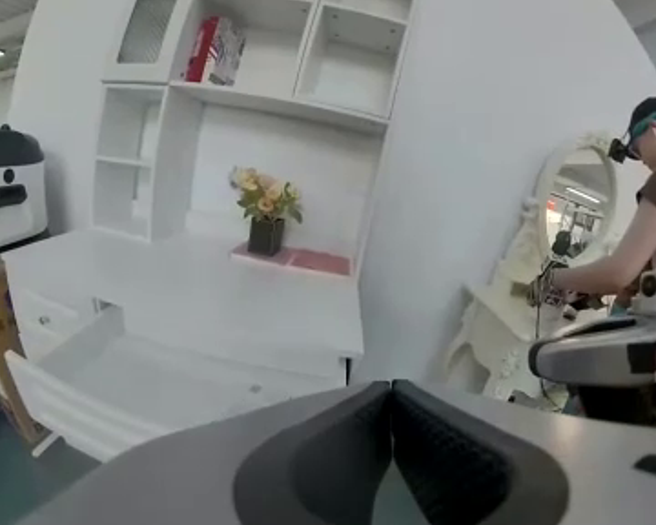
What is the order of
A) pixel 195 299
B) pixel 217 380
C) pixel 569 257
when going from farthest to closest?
pixel 569 257 → pixel 195 299 → pixel 217 380

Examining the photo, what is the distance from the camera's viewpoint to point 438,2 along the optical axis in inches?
30.96

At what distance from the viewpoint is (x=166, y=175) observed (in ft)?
2.954

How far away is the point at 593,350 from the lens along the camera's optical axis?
0.098 m

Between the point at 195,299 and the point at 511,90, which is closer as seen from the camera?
the point at 195,299

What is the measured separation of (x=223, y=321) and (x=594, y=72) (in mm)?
1840

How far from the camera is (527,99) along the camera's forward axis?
2.837 feet

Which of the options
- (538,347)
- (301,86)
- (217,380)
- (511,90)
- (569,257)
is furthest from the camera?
(569,257)

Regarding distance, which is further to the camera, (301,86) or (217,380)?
(301,86)

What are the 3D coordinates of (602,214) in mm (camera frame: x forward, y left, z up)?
(964, -1396, 251)

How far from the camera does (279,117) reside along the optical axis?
0.989 meters

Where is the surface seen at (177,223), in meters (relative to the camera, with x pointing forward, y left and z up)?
(1.041, 0.588, 0.147)

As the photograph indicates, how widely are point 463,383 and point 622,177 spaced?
4.443ft

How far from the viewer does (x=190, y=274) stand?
0.754 meters

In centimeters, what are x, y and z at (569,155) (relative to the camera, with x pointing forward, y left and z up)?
(87.5, -105.6, 48.9)

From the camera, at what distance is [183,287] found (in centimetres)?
68.2

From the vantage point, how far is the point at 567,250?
3.353 feet

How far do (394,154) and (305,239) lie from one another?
0.485m

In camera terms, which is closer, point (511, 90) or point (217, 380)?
point (217, 380)

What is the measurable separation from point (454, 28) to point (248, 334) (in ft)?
4.242

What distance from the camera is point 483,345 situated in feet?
2.995

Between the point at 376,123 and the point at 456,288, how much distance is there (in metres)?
0.787

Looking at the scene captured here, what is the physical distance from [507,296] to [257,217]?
1.019m
